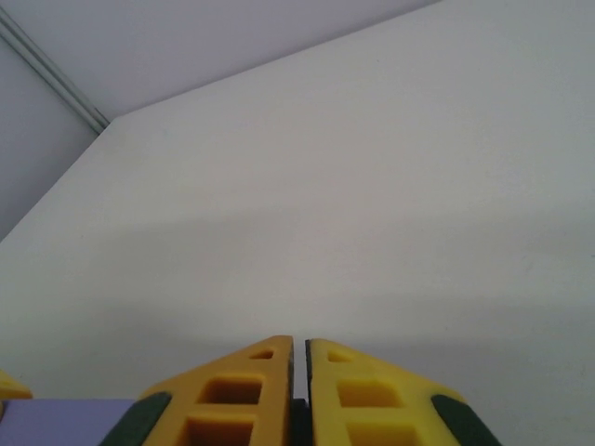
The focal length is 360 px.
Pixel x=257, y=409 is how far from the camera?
0.061 meters
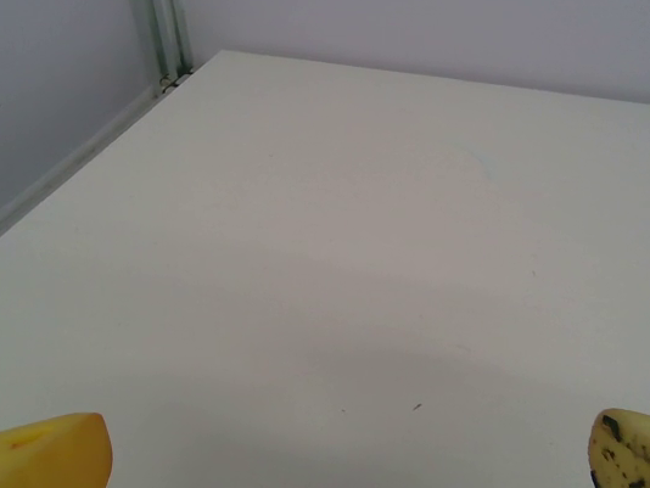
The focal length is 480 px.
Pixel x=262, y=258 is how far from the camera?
0.253 meters
